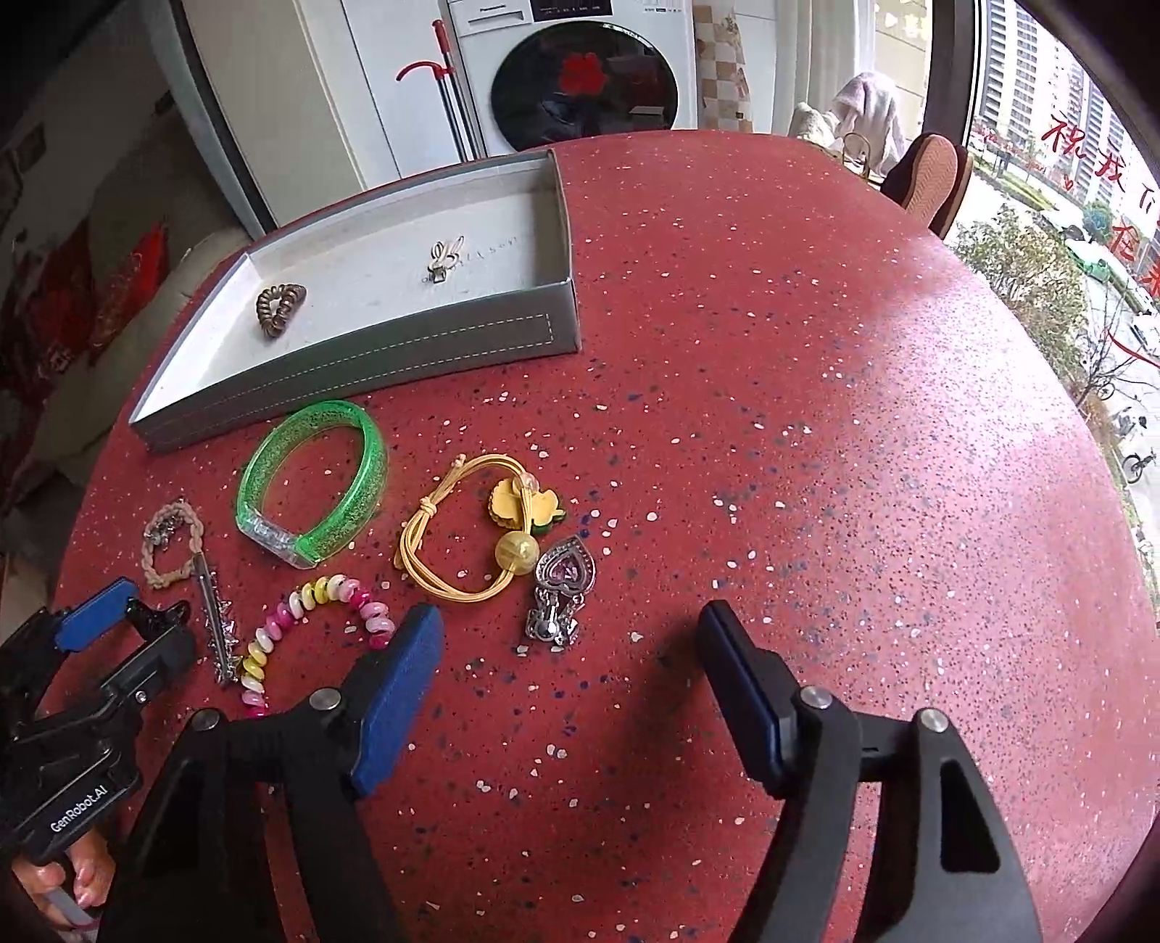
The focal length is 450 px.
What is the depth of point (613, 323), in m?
0.193
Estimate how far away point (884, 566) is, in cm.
12.1
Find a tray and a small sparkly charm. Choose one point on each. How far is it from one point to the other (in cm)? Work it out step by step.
Tray: pixel (509, 217), depth ≈ 26.3 cm
Small sparkly charm: pixel (565, 571), depth ≈ 13.1 cm
Gap across the image ≈ 21.7 cm
Depth gap = 26.3 - 13.1 = 13.2 cm
Total distance = sqrt(gap across the image^2 + depth gap^2) = sqrt(21.7^2 + 13.2^2) = 25.4 cm
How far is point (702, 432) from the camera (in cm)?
15.7
